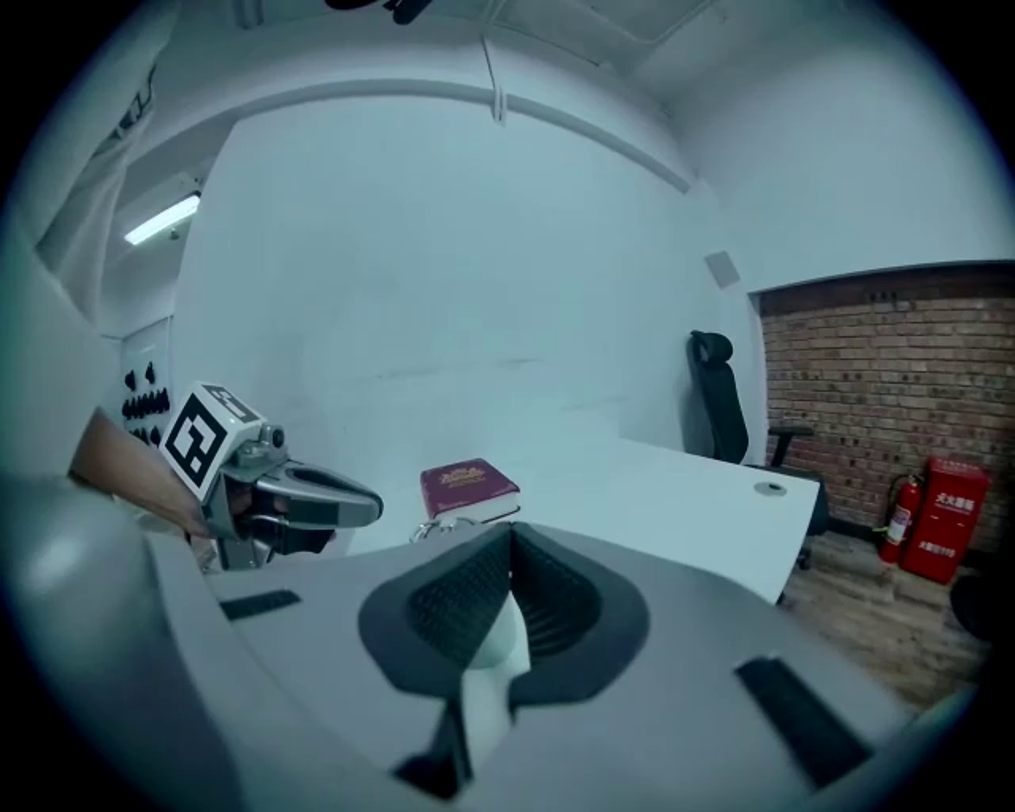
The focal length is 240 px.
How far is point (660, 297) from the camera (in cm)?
90.6
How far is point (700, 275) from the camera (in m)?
1.053
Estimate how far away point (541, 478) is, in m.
0.575
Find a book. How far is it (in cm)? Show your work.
Pixel: (470, 489)
Edges: (423, 501), (512, 483)
Apparent size = sqrt((512 - 423)^2 + (501 - 483)^2) = 91 px
True size: about 17.0 cm
Distance from the camera = focal length * true size / apparent size = 240 * 17.0 / 91 = 44.8 cm
